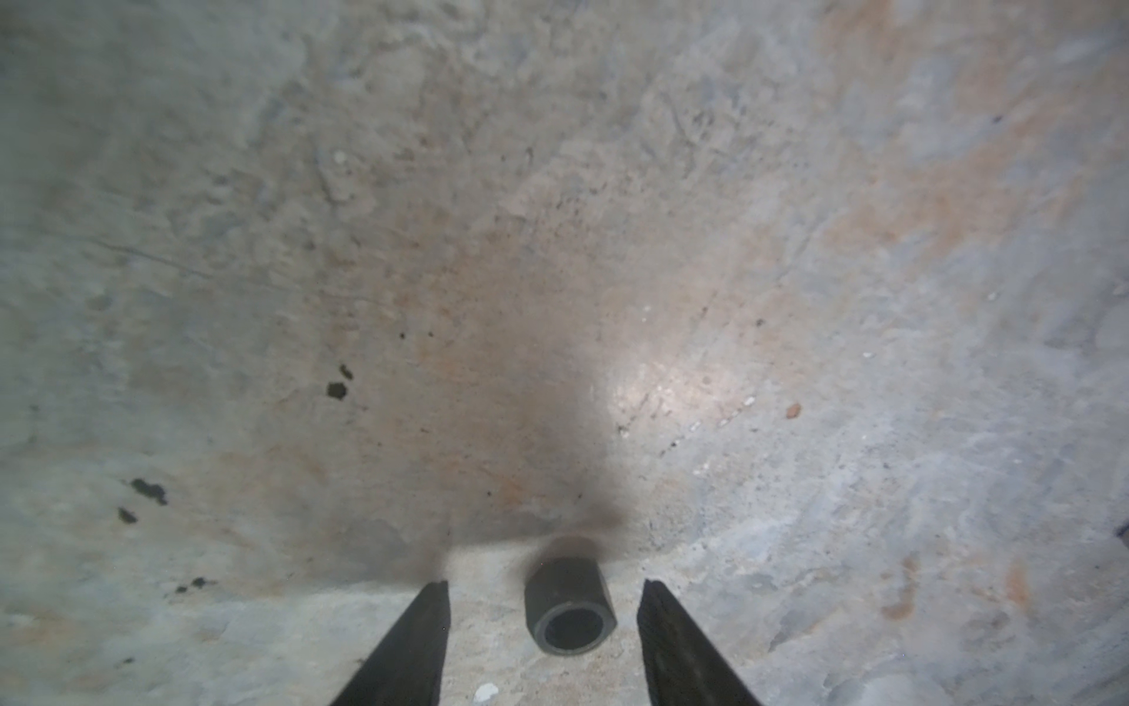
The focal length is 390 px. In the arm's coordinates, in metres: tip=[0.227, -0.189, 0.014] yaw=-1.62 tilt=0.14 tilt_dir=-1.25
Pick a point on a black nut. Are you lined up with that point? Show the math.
Black nut: at (570, 619)
Where the gripper would land: (542, 596)
Offset right in the picture ≈ 0.007 m
Offset up in the picture ≈ -0.009 m
Picture right, in the arm's axes = (cos(yaw), sin(yaw)) = (cos(-1.62), sin(-1.62)) = (-0.049, -0.999)
Picture up, in the arm's axes = (-sin(yaw), cos(yaw)) = (0.999, -0.049)
Move = offset right × picture right + offset up × picture up = 0.007 × (-0.049, -0.999) + (-0.009) × (0.999, -0.049) = (-0.009, -0.007) m
Target = tip + move = (0.227, -0.189) + (-0.009, -0.007) = (0.218, -0.196) m
Distance to move = √((-0.009)² + (-0.007)²) = 0.011 m
Lined up (within 0.02 m)? 0.011 < 0.02, so yes
